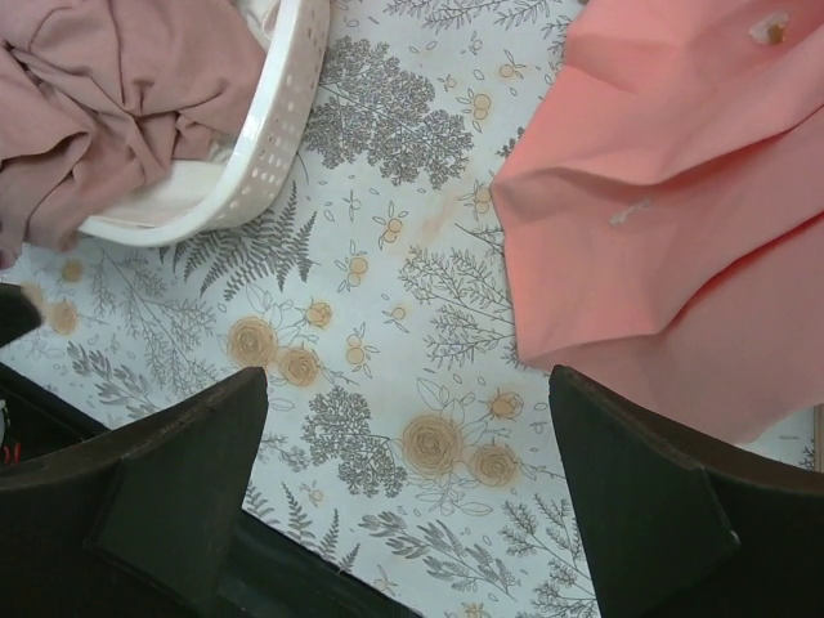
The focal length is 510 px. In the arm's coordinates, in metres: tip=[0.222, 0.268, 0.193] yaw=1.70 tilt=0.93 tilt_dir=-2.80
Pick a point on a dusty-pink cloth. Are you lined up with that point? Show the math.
Dusty-pink cloth: pixel (636, 312)
Where the gripper would land if lowered vertically: (488, 354)
Gap right in the image ≈ 0.082 m
Gap up in the image ≈ 0.025 m
Image right, in the arm's axes = (cos(yaw), sin(yaw)) = (cos(1.70), sin(1.70)) = (-0.129, 0.992)
Image up, in the arm's axes = (-sin(yaw), cos(yaw)) = (-0.992, -0.129)
Move = gap right * image right + gap up * image up = 0.082 * (-0.129, 0.992) + 0.025 * (-0.992, -0.129) = (-0.035, 0.078) m
Target = tip + move = (0.222, 0.268) + (-0.035, 0.078) = (0.187, 0.346) m
Distance to move = sqrt((-0.035)^2 + 0.078^2) = 0.085 m
Lined up (within 0.02 m)? 0.085 >= 0.02, so no
